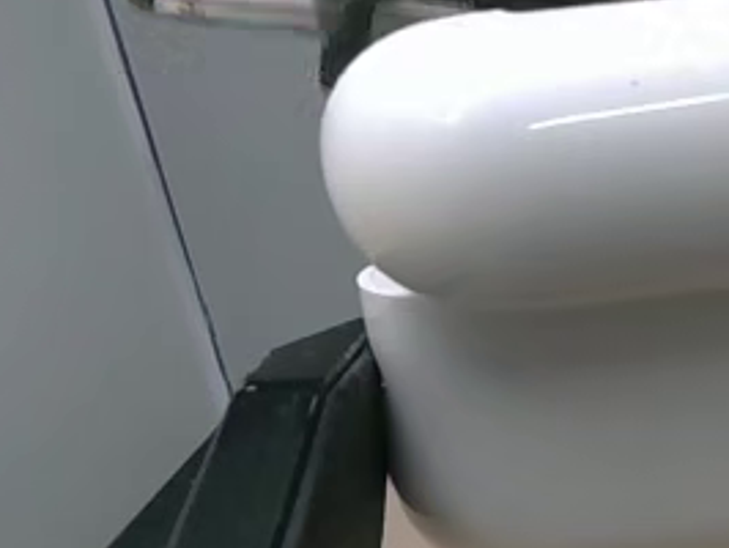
Measured in 3D, the distance from the spot at x=713, y=316 to the spot at x=428, y=376 is 0.9 inches.
The spot at x=360, y=127 sits 2.9 inches from the camera.
From the lens, the spot at x=346, y=354 is about 3.6 inches away.
